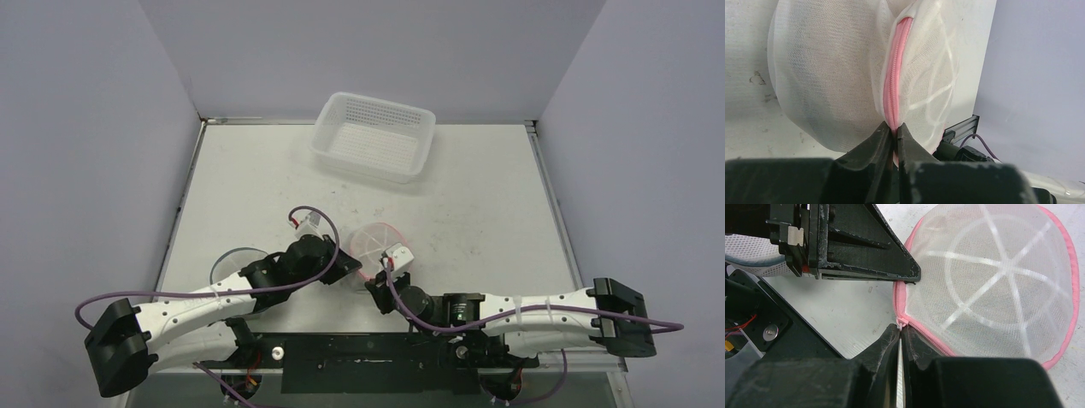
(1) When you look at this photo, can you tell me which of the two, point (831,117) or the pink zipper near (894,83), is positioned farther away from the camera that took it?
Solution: point (831,117)
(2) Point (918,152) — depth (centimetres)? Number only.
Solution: 8.6
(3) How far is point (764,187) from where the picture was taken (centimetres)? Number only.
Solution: 3.0
